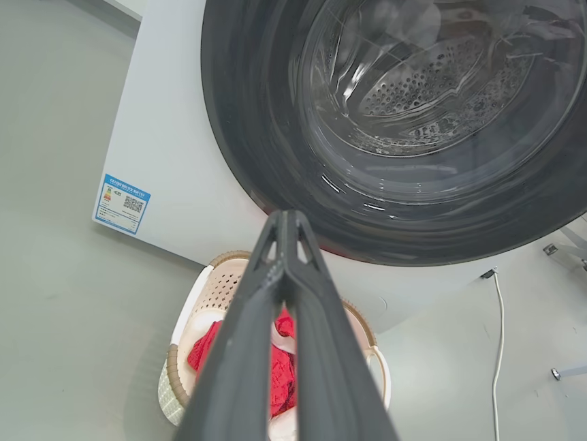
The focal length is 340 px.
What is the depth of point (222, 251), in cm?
57.7
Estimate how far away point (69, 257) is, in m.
0.54
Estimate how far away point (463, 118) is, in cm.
40.9
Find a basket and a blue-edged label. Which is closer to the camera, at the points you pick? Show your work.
Basket: at (176, 373), depth ≈ 37.2 cm
Blue-edged label: at (121, 206), depth ≈ 53.4 cm
Comparison: 37.2 < 53.4
Closer to the camera: basket
